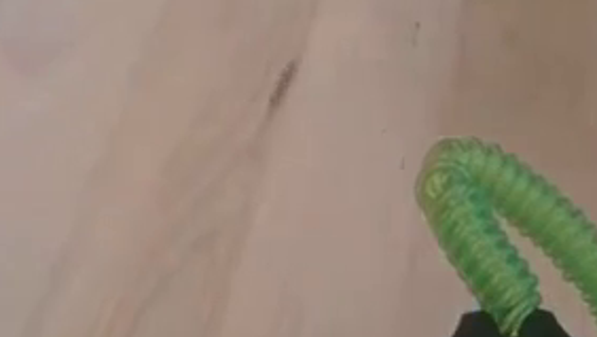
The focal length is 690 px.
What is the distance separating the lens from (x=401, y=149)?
218 mm

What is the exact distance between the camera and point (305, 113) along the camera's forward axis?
22.3 cm

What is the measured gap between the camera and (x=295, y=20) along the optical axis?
241mm

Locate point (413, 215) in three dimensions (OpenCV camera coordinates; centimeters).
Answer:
(3.5, 1.4, 20.7)

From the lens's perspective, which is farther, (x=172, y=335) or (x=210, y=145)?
(x=210, y=145)

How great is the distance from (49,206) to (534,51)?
163mm

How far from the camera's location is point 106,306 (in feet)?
0.630

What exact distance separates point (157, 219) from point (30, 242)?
0.033 m

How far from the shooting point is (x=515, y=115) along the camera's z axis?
0.226m

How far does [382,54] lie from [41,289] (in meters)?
0.125

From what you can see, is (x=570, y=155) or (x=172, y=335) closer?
(x=172, y=335)

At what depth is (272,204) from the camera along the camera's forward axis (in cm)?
20.7

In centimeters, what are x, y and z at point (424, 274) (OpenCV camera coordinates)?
(3.7, 3.1, 19.9)

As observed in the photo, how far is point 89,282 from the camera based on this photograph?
19.5cm

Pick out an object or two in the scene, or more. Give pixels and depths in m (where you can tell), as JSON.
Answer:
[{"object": "green spring keychain", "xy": [543, 257]}, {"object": "table", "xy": [81, 164], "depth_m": 0.212}]

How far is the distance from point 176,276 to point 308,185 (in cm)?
4.6

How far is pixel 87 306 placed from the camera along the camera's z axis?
19.2 cm
